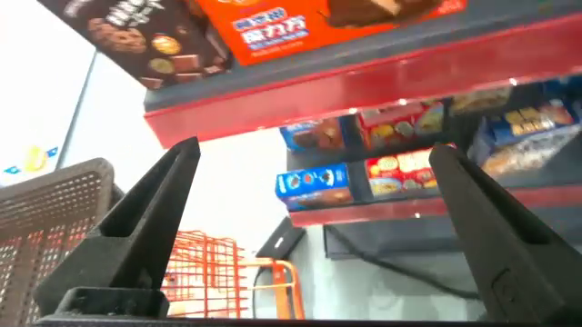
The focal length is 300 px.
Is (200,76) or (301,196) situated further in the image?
(301,196)

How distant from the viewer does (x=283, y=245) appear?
3.621 ft

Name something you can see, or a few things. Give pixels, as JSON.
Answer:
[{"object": "cart", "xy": [216, 262]}]

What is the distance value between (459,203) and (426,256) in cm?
96.4

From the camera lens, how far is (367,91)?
237 millimetres

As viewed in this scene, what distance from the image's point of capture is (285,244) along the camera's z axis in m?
1.107

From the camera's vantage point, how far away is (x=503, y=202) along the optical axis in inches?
3.59

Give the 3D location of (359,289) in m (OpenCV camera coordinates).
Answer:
(0.224, 0.403, 0.978)

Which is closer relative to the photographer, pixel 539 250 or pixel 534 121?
pixel 539 250

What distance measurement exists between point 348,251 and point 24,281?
80.5 cm

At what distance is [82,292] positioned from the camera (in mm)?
63

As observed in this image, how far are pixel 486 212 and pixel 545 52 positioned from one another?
0.599 ft

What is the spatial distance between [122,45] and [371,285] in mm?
965

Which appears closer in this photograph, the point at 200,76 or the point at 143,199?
the point at 143,199

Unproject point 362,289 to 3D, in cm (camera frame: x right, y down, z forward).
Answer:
(23.3, 40.2, 97.5)

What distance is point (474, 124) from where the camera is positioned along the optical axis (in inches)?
22.12

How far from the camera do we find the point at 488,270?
8.9cm

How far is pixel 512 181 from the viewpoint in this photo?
0.507 m
